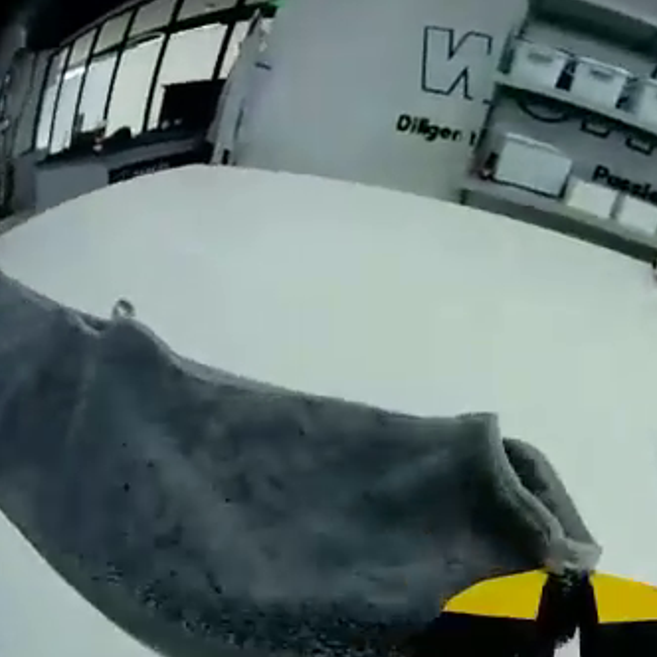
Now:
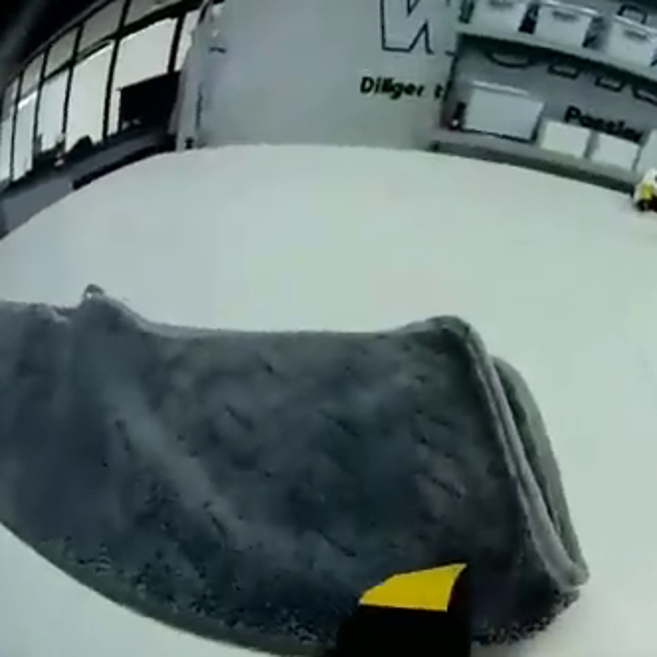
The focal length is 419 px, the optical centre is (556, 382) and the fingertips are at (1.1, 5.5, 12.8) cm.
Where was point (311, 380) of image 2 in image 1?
[341, 449]
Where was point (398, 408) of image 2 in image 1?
[423, 491]
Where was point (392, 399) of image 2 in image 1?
[420, 480]
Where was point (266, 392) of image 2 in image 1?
[296, 455]
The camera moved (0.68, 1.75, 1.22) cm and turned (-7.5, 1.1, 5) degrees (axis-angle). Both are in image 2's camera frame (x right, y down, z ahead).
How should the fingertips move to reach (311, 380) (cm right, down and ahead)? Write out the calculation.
Match in image 1: (341, 449)
Lens distortion: too large to triangulate
Depth by eye ≈ 17.4 cm
Right of the camera ≈ -11.6 cm
Down from the camera ≈ -0.1 cm
From the fingertips = (right, down, depth) - fingertips = (-11.6, -0.1, 17.4) - (1.1, 5.5, 12.8) = (-12.7, -5.6, 4.6) cm
Between the fingers? no
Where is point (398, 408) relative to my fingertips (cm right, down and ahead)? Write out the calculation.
Match in image 1: (423, 491)
Lens distortion: too large to triangulate
Depth by eye ≈ 17.7 cm
Right of the camera ≈ -7.0 cm
Down from the camera ≈ 1.2 cm
From the fingertips = (right, down, depth) - fingertips = (-7.0, 1.2, 17.7) - (1.1, 5.5, 12.8) = (-8.1, -4.3, 4.9) cm
Between the fingers? no
